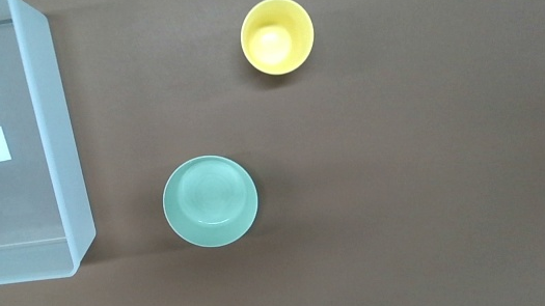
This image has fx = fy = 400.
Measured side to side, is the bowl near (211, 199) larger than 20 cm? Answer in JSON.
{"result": false}
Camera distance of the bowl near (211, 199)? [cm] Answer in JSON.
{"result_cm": 54.8}
